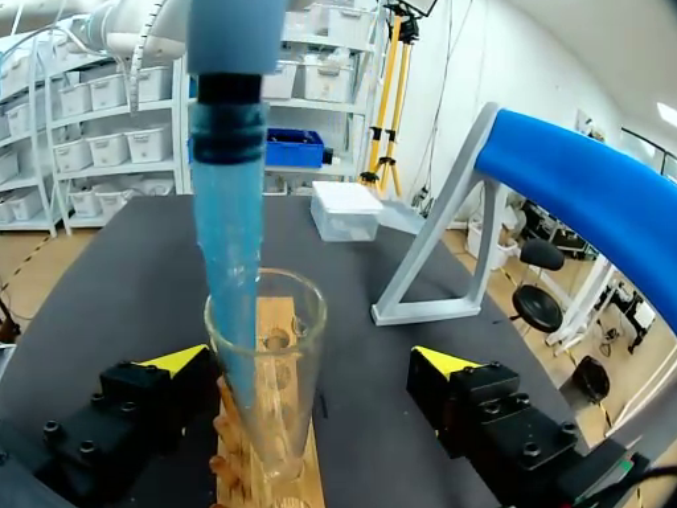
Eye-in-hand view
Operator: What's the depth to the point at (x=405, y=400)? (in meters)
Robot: The estimated depth of the point at (x=405, y=400) from the camera is 0.244 m.
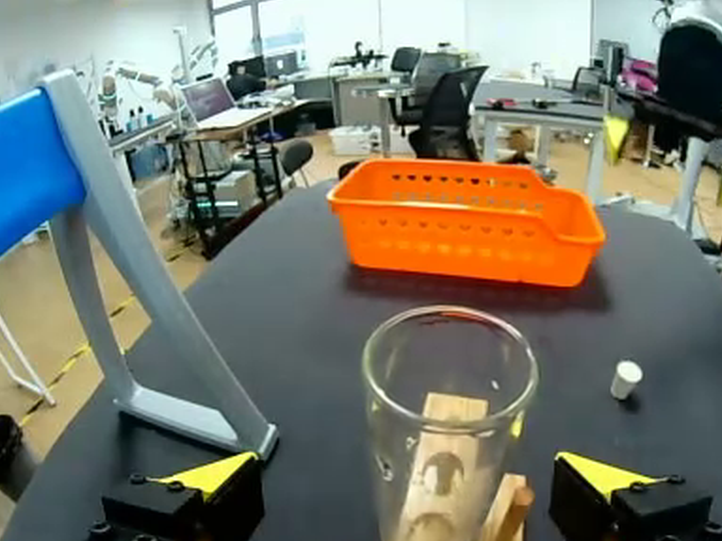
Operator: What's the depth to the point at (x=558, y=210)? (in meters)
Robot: The estimated depth of the point at (x=558, y=210) from the camera is 0.471 m.
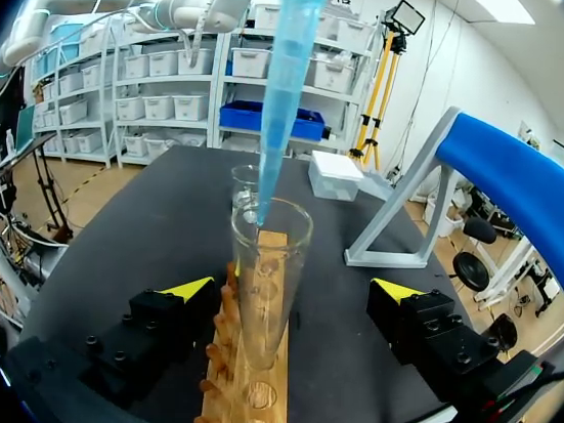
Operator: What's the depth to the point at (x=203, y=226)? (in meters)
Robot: The estimated depth of the point at (x=203, y=226) from the camera is 0.346 m.
